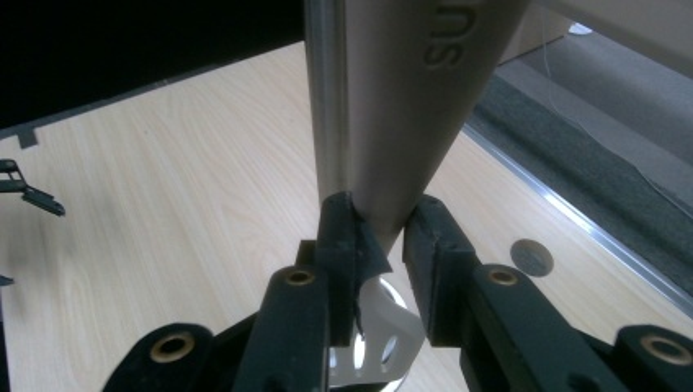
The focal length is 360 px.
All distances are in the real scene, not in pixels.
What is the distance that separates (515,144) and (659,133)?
619 millimetres

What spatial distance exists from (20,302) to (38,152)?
9.00 inches

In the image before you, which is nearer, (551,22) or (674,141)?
(674,141)

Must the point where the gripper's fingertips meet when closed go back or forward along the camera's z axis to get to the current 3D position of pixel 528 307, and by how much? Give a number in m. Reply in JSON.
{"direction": "back", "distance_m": 0.051}

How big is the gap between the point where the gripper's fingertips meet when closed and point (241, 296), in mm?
306

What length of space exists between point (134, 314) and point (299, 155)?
0.267 meters

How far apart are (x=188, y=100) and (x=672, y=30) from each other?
144.5cm

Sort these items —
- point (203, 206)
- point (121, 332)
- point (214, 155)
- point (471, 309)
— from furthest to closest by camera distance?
point (214, 155) > point (203, 206) > point (121, 332) > point (471, 309)

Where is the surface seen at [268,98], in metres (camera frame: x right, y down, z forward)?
(-0.123, -0.155, 0.566)

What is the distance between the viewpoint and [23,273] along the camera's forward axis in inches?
15.35

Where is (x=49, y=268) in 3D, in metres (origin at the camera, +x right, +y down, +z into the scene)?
(-0.330, 0.082, 0.393)

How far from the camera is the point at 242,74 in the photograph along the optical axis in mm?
602

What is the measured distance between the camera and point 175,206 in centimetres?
44.1

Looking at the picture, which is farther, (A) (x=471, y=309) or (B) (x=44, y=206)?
(B) (x=44, y=206)

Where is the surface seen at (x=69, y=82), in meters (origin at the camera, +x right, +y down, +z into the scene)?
(-0.451, -0.185, 0.575)

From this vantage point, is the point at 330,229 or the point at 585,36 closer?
the point at 330,229

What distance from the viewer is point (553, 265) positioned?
0.408m

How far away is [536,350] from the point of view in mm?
52

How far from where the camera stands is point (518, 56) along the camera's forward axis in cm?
174.9

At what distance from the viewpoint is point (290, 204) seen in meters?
0.444

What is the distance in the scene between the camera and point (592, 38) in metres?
1.859

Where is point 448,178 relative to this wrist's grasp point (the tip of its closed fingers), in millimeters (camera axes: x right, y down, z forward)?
(129, -29, 366)

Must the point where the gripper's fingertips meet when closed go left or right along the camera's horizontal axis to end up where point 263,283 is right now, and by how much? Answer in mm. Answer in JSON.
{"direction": "left", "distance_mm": 98}

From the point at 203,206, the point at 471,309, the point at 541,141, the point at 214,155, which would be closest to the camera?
the point at 471,309

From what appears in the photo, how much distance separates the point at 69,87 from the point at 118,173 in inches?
9.39

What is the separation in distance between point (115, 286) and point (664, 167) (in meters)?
1.757

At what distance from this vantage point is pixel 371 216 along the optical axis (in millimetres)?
92
